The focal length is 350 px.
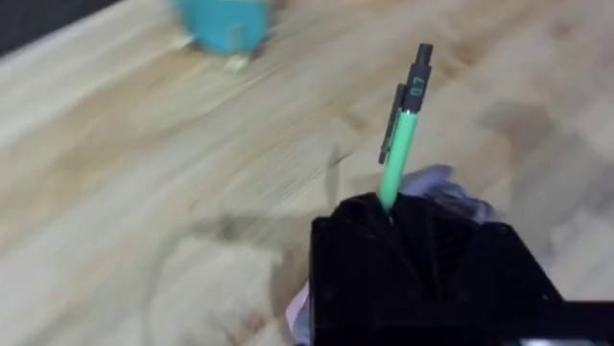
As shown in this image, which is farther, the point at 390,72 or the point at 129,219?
the point at 390,72

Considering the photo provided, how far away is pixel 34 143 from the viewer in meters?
0.379

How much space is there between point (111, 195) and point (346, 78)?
1.001 ft

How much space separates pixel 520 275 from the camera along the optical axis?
0.113m

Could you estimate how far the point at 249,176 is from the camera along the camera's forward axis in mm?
397

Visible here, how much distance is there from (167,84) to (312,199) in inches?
8.59

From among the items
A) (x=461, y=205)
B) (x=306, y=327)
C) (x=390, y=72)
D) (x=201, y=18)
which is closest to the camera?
(x=306, y=327)

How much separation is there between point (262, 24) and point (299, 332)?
30.9cm

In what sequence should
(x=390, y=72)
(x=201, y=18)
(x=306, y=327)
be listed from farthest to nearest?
(x=390, y=72) > (x=201, y=18) > (x=306, y=327)

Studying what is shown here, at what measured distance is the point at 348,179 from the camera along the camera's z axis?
0.409 meters

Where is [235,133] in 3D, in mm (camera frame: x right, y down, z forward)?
(-80, -51, 408)

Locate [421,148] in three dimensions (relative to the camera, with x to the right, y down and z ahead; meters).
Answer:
(0.144, -0.034, 0.429)

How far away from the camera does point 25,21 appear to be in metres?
0.440

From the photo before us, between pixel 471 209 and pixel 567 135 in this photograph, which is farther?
pixel 567 135

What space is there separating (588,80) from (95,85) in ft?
2.098

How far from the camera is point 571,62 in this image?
1.596ft

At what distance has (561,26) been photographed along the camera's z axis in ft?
1.642

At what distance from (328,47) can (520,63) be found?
26.6 cm

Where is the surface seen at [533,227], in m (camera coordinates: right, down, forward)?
(0.276, 0.061, 0.420)

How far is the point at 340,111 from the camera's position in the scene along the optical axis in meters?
0.429

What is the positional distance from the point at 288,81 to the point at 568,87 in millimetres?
383

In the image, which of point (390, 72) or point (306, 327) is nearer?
point (306, 327)

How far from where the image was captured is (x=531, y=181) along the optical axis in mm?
435
